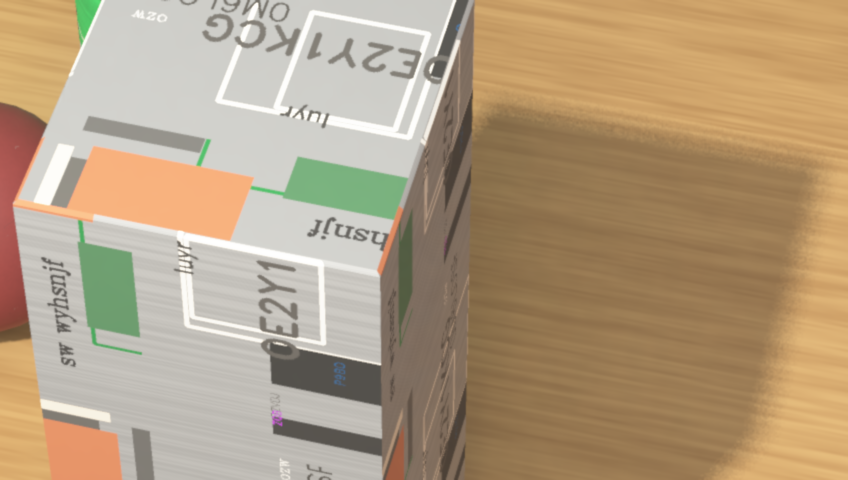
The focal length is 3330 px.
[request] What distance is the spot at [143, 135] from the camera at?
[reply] 61.2 centimetres
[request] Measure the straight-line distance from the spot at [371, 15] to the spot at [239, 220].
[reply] 5.6 centimetres
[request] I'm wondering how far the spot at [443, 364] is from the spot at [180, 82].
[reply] 10.1 centimetres
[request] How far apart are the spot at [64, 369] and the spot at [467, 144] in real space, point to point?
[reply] 9.2 centimetres
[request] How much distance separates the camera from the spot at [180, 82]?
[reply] 62.1 centimetres
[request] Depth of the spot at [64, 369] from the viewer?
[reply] 63.8 centimetres
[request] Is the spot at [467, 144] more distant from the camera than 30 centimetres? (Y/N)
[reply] Y
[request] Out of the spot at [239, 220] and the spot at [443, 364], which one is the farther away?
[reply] The spot at [443, 364]
